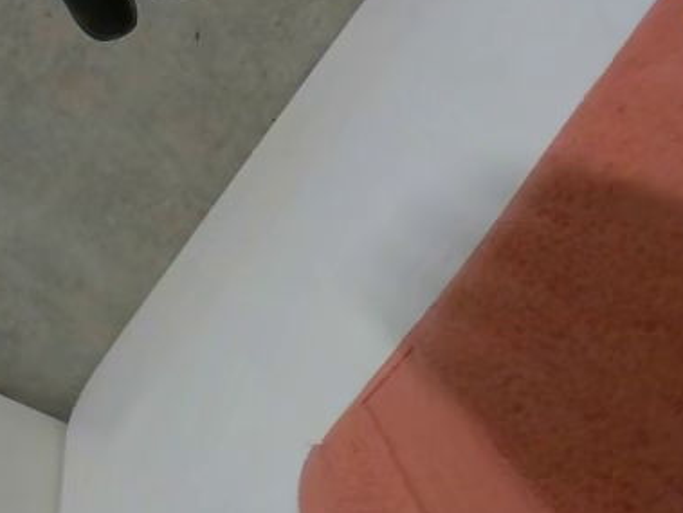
Query: Of the point at 665,116 and the point at 274,413, which has the smaller depth?
[A] the point at 665,116
[B] the point at 274,413
Result: [A]
Query: Tell me if the point at 581,110 is farther away than the point at 15,440.
[A] No
[B] Yes
Result: [A]
Query: Is the point at 33,58 more than 80cm from where the picture was taken?
[A] Yes
[B] No
Result: [B]
Query: Give the 3D distance separating the point at 15,440 and the point at 581,110.
[A] 90cm
[B] 53cm
[C] 31cm
Result: [B]
Query: The point at 534,395 nearer to the lens than the point at 291,213?
[A] No
[B] Yes
Result: [B]
Query: Report the point-to-point distance between the point at 291,213 and the point at 274,413.
[A] 4cm
[B] 17cm
[C] 8cm
Result: [B]
Query: How far is the point at 665,116 away from the point at 33,58?
[A] 23cm
[B] 11cm
[C] 51cm
[D] 5cm
Result: [C]
